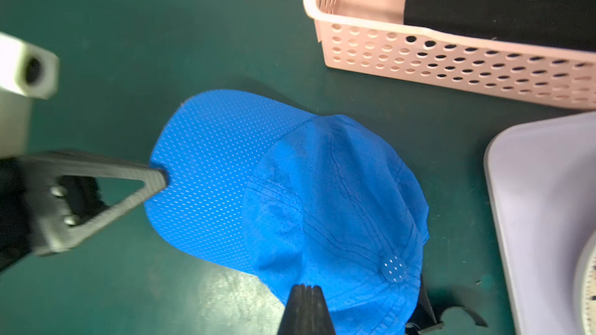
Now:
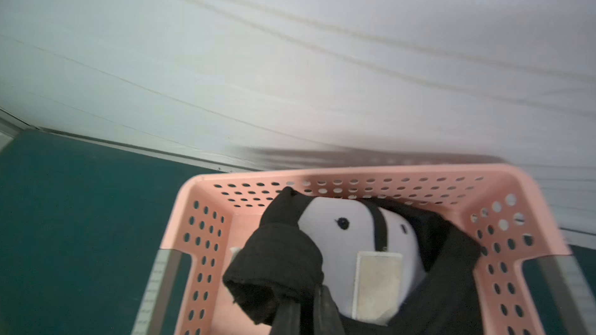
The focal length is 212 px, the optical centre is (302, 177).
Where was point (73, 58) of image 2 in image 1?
out of view
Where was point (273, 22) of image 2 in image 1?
out of view
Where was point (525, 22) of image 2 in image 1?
out of view
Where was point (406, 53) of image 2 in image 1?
out of view
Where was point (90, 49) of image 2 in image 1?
out of view
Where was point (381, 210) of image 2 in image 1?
out of view
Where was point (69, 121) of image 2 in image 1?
out of view
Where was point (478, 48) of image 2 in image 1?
out of view
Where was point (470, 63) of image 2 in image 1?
out of view
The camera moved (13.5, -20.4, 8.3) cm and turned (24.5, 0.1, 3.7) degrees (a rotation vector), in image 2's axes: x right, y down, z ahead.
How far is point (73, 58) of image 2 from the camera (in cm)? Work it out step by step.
Match in image 1: out of view, so can't triangulate
Estimated depth ≈ 23.1 cm
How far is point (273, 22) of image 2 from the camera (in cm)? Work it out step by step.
Match in image 1: out of view, so can't triangulate
Estimated depth ≈ 15.3 cm
